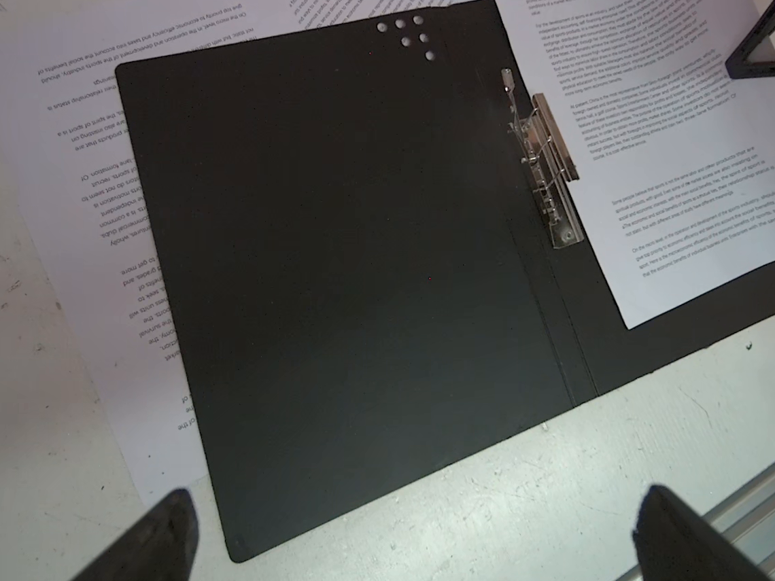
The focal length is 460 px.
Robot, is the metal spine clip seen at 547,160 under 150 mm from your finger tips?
no

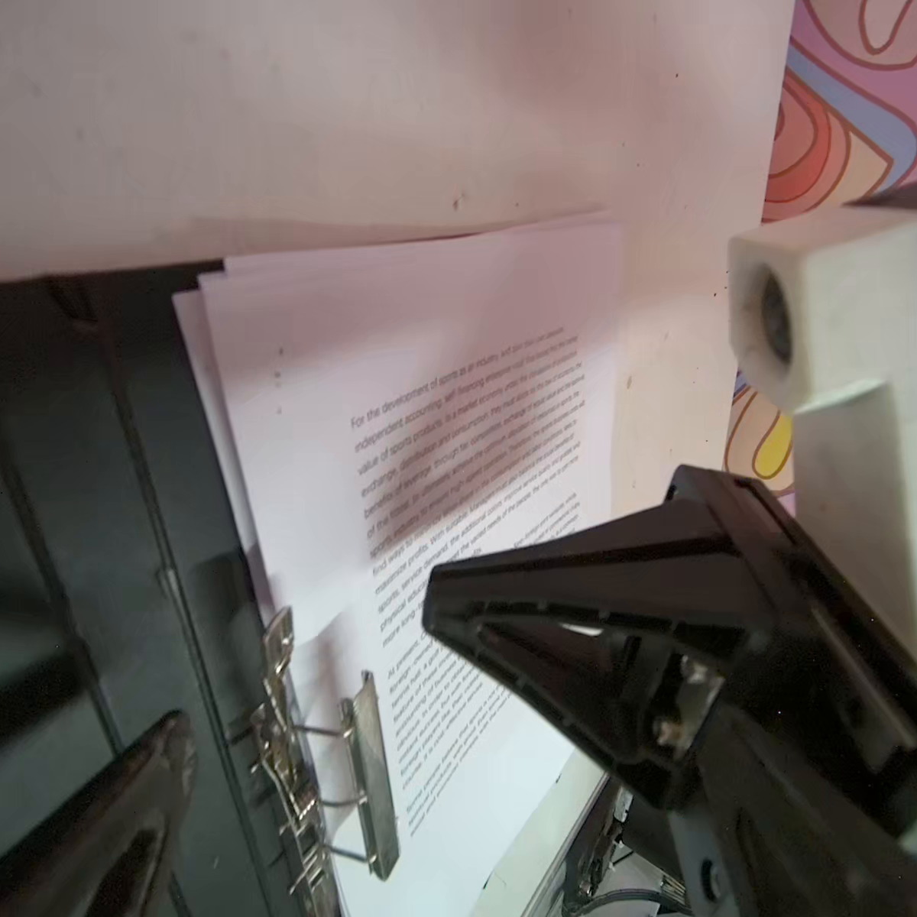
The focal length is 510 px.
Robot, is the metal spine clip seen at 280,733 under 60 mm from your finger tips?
no

